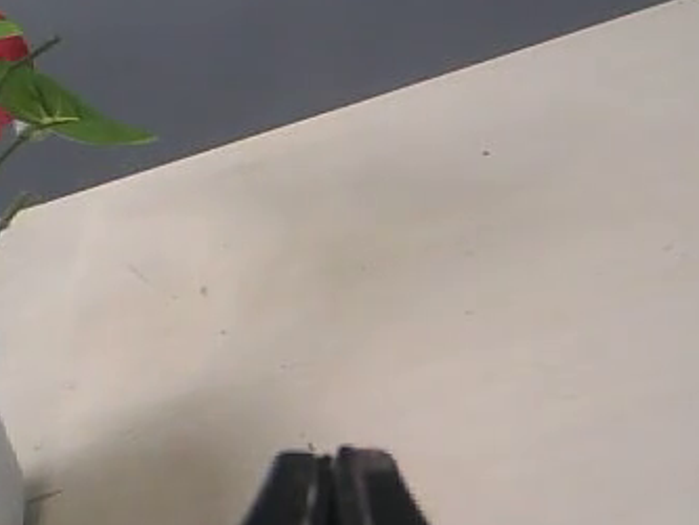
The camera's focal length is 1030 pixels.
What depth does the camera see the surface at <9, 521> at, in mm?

399

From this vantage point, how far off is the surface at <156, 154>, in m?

1.01

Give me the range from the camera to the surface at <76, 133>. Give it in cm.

46

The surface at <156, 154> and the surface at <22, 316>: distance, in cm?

46

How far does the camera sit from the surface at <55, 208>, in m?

0.67

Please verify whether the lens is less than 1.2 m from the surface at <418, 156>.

yep

